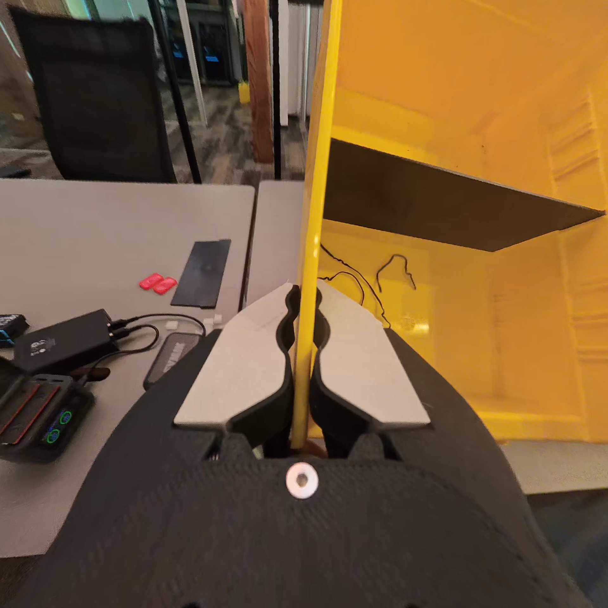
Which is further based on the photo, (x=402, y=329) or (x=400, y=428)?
(x=402, y=329)

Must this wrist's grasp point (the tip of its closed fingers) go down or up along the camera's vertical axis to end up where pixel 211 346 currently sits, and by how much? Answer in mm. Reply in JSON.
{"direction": "down", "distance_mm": 25}

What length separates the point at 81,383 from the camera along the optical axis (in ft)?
1.020

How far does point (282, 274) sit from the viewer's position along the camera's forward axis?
1.544 feet

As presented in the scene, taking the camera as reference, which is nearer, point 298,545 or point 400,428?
point 298,545

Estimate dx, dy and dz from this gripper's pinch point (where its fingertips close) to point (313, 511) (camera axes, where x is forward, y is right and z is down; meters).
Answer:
(-0.098, 0.001, 0.047)

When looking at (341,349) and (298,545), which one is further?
(341,349)

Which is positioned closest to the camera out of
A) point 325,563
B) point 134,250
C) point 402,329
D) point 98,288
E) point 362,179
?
point 325,563

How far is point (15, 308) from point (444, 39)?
62.0 centimetres

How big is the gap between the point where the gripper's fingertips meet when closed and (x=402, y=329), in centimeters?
9.8

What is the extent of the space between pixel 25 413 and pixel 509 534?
373mm

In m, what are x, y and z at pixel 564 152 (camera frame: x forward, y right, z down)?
(0.193, 0.197, -0.115)

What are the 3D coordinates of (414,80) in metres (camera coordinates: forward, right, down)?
(0.217, 0.094, -0.190)

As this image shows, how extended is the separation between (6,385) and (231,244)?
1.240ft

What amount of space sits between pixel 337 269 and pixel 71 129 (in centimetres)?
115.8

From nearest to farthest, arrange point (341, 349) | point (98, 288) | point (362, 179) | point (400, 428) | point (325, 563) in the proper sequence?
point (325, 563)
point (400, 428)
point (341, 349)
point (362, 179)
point (98, 288)

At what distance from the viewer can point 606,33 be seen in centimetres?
17.9

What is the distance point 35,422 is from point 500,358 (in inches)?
16.92

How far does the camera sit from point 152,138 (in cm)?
81.3

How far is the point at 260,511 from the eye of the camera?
0.148ft

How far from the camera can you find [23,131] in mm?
2753

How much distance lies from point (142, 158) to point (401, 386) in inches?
42.64

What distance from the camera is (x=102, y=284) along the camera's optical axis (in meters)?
0.439

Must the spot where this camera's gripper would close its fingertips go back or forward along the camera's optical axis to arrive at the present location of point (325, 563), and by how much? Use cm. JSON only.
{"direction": "back", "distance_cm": 10.3}

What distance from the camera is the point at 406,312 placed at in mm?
202

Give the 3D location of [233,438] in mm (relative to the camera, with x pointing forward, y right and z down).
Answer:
(59, -16, 31)

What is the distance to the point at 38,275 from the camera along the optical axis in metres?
0.442
